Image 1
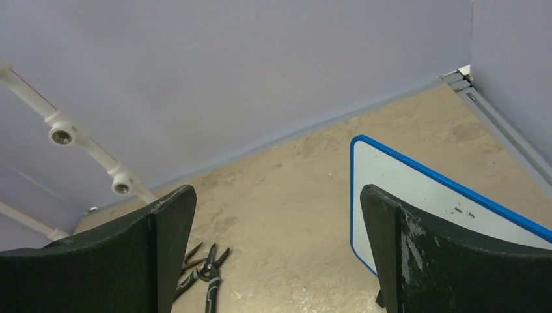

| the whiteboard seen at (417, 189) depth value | 25.8 centimeters |
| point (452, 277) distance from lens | 7.1 centimeters |
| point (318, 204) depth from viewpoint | 53.5 centimeters |
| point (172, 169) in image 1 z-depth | 81.9 centimeters |
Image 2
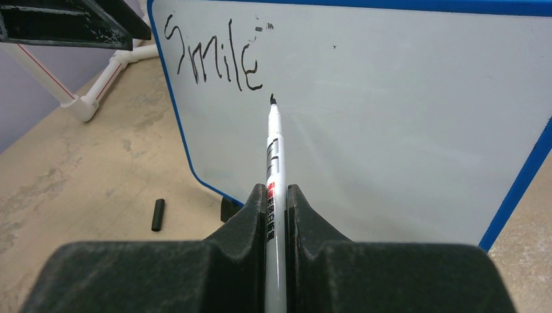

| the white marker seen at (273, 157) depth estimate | 15.4 centimeters |
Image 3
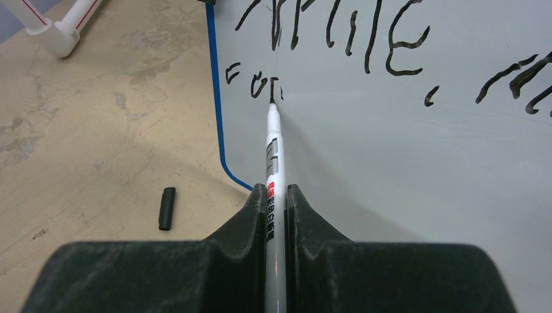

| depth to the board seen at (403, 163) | 15.9 centimeters |
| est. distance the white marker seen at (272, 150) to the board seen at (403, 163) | 7.5 centimeters |
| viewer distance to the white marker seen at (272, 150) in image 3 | 15.7 centimeters |
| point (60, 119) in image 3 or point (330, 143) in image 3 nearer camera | point (330, 143) in image 3 |
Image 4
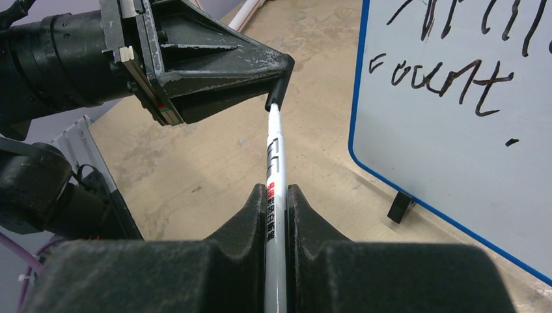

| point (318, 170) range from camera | 33.0 centimeters |
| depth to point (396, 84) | 21.3 centimeters |
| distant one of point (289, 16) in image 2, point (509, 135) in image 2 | point (289, 16) in image 2 |
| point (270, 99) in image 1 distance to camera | 66.6 centimeters |
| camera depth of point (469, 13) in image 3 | 10.6 centimeters |
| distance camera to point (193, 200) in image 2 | 36.8 centimeters |
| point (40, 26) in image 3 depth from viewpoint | 37.5 centimeters |
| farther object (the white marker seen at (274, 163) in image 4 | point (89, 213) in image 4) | point (89, 213) in image 4 |
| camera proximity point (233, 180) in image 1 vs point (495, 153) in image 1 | point (495, 153) in image 1 |
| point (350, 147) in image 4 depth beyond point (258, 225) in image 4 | 19.3 centimeters |
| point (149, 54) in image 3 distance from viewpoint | 40.1 centimeters |
